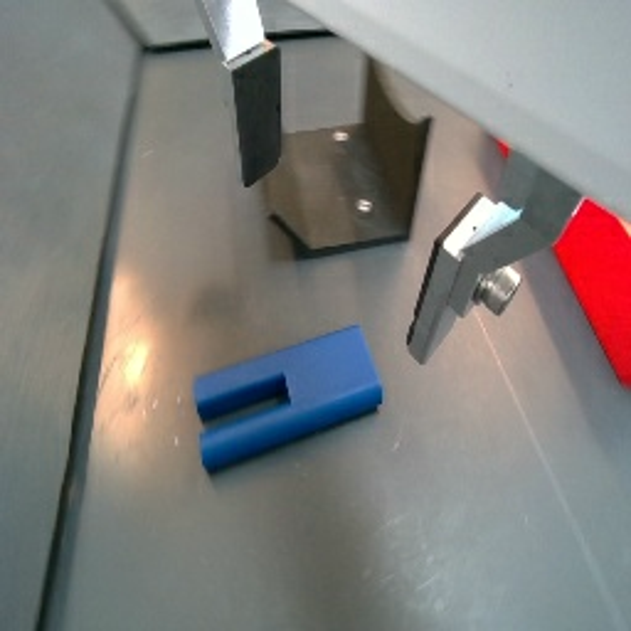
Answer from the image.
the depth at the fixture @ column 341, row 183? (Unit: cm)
Around 31.4 cm.
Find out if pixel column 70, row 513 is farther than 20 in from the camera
Nope.
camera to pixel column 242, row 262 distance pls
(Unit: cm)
Around 28.1 cm.
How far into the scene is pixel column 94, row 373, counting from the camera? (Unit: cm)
Around 23.5 cm.
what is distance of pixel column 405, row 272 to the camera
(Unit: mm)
Around 275 mm.
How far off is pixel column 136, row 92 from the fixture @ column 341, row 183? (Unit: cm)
Around 24.9 cm.
